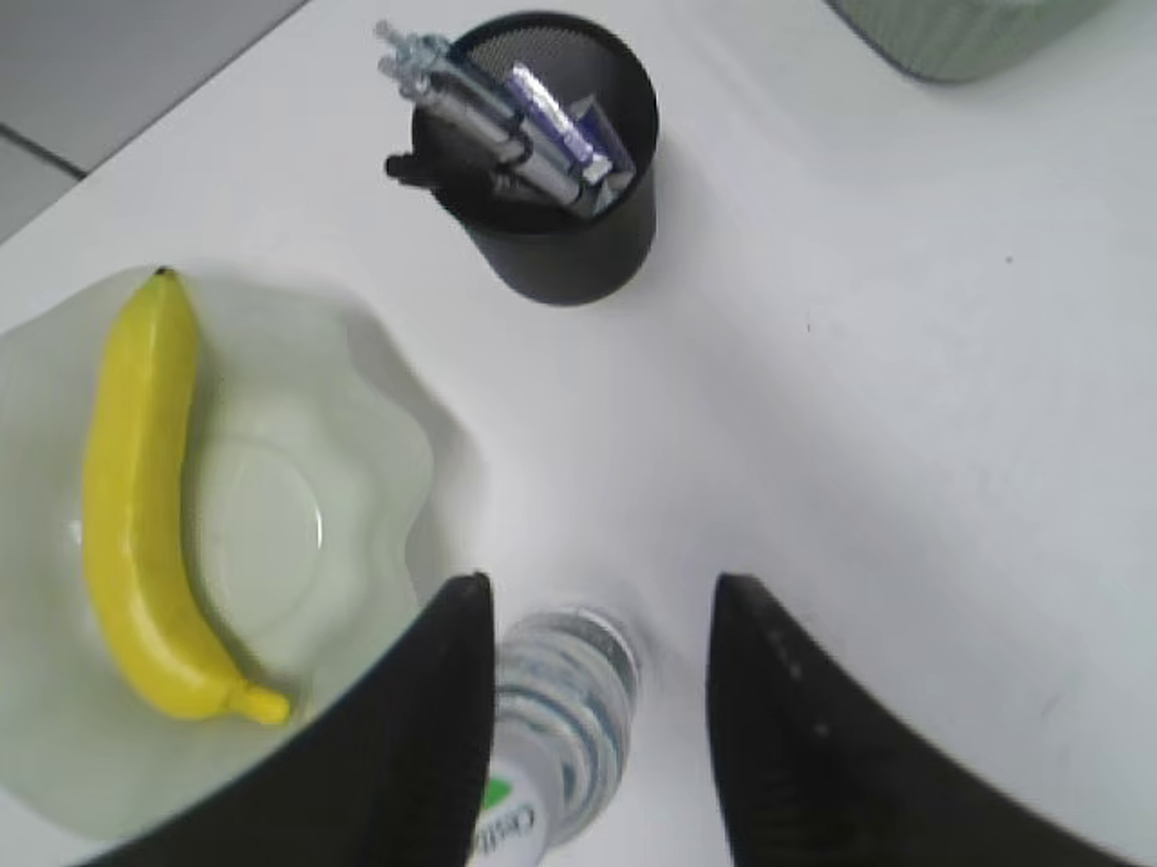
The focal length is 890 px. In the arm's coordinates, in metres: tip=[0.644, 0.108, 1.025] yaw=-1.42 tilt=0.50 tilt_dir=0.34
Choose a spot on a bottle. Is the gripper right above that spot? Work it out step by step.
Bottle: pixel (564, 714)
Going straight down, the gripper lands at: (651, 560)
Gap right in the picture ≈ -0.019 m
Gap up in the picture ≈ -0.033 m
Picture right, in the arm's axes = (cos(yaw), sin(yaw)) = (cos(-1.42), sin(-1.42)) = (0.150, -0.989)
Picture up, in the arm's axes = (-sin(yaw), cos(yaw)) = (0.989, 0.150)
Move = gap right × picture right + gap up × picture up = -0.019 × (0.150, -0.989) + (-0.033) × (0.989, 0.150) = (-0.035, 0.014) m
Target = tip + move = (0.644, 0.108) + (-0.035, 0.014) = (0.609, 0.122) m
Length of the move = √((-0.035)² + 0.014²) = 0.038 m
Lined up (within 0.02 m)? 0.038 ≥ 0.02, so no
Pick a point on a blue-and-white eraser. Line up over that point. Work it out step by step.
Blue-and-white eraser: pixel (573, 136)
Going straight down, the gripper lands at: (651, 560)
Gap right in the picture ≈ -0.025 m
Gap up in the picture ≈ 0.151 m
Picture right, in the arm's axes = (cos(yaw), sin(yaw)) = (cos(-1.42), sin(-1.42)) = (0.150, -0.989)
Picture up, in the arm's axes = (-sin(yaw), cos(yaw)) = (0.989, 0.150)
Move = gap right × picture right + gap up × picture up = -0.025 × (0.150, -0.989) + 0.151 × (0.989, 0.150) = (0.146, 0.047) m
Target = tip + move = (0.644, 0.108) + (0.146, 0.047) = (0.790, 0.155) m
Length of the move = √(0.146² + 0.047²) = 0.153 m
Lined up before the move (within 0.02 m)? 0.153 ≥ 0.02, so no
